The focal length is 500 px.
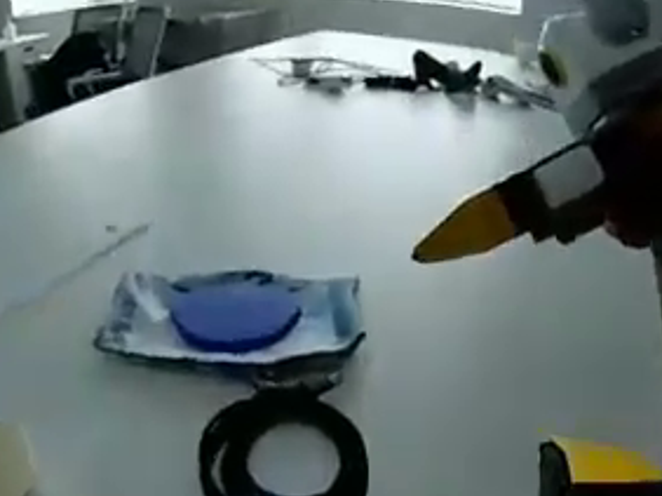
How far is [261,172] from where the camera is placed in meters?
0.680

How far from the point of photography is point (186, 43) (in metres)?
2.283

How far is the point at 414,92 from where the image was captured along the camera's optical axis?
1.083 m

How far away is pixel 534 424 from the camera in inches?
12.89

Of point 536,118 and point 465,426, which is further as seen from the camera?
point 536,118

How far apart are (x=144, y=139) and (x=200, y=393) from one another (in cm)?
58.8

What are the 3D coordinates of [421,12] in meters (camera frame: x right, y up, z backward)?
(0.458, 1.087, -2.128)

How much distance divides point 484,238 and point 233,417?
0.202m

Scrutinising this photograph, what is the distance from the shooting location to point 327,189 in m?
0.638

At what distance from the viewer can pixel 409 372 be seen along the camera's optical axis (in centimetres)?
37.2

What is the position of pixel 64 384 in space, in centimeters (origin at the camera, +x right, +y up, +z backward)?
(-20.3, -10.8, -33.6)

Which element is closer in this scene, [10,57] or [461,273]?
[461,273]

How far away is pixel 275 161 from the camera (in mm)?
719

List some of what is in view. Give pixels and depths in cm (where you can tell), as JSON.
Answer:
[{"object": "clear packet", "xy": [235, 316]}, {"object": "thin white strip", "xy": [36, 292], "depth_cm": 42.8}, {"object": "white table", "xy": [224, 144], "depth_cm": 77.6}, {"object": "black ring", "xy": [341, 459]}]

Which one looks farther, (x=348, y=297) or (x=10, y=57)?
(x=10, y=57)

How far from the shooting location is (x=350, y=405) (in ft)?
1.128

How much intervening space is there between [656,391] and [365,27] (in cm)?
227.5

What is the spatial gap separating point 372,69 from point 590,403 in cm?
109.4
